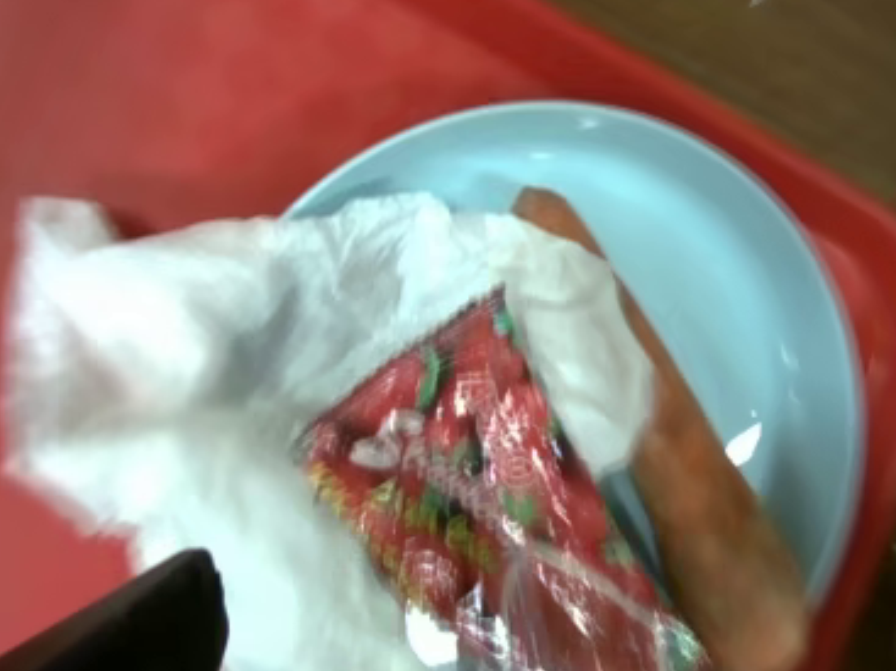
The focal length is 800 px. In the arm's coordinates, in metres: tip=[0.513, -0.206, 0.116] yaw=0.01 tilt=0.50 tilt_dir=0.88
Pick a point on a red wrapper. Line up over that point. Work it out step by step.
Red wrapper: pixel (445, 469)
Going straight down, the gripper lands at: (436, 436)
Gap right in the picture ≈ 0.002 m
Gap up in the picture ≈ -0.008 m
Picture right, in the arm's axes = (cos(yaw), sin(yaw)) = (cos(0.01), sin(0.01)) = (1.000, 0.010)
Picture up, in the arm's axes = (-sin(yaw), cos(yaw)) = (-0.010, 1.000)
Move = gap right × picture right + gap up × picture up = 0.002 × (1.000, 0.010) + (-0.008) × (-0.010, 1.000) = (0.002, -0.008) m
New position = tip + move = (0.513, -0.206) + (0.002, -0.008) = (0.515, -0.214) m
Length of the move = √(0.002² + (-0.008)²) = 0.008 m
Already lined up (within 0.02 m)? 0.008 < 0.02, so yes
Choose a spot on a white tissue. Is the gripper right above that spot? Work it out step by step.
White tissue: pixel (194, 335)
Going straight down, the gripper lands at: (436, 436)
Gap right in the picture ≈ -0.048 m
Gap up in the picture ≈ 0.024 m
Picture right, in the arm's axes = (cos(yaw), sin(yaw)) = (cos(0.01), sin(0.01)) = (1.000, 0.010)
Picture up, in the arm's axes = (-sin(yaw), cos(yaw)) = (-0.010, 1.000)
Move = gap right × picture right + gap up × picture up = -0.048 × (1.000, 0.010) + 0.024 × (-0.010, 1.000) = (-0.048, 0.024) m
New position = tip + move = (0.513, -0.206) + (-0.048, 0.024) = (0.465, -0.182) m
Length of the move = √((-0.048)² + 0.024²) = 0.054 m
Lined up (within 0.02 m)? 0.054 ≥ 0.02, so no
